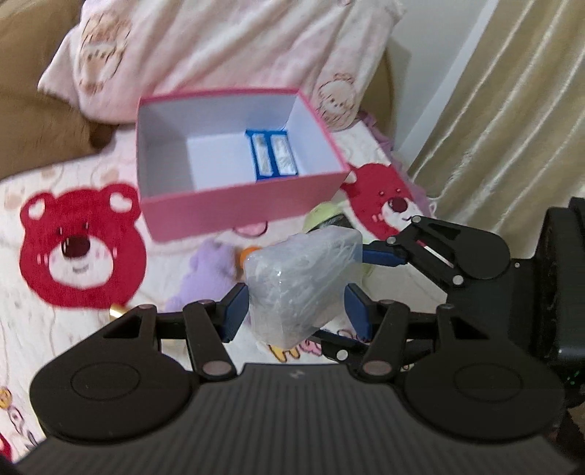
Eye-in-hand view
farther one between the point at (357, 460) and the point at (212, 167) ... point at (212, 167)
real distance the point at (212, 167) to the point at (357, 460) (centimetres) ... 47
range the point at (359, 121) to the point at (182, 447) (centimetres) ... 71
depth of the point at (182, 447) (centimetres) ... 4
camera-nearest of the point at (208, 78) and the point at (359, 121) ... point at (208, 78)
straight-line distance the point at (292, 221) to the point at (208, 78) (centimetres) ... 30
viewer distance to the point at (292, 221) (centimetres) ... 45
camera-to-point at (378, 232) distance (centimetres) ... 48
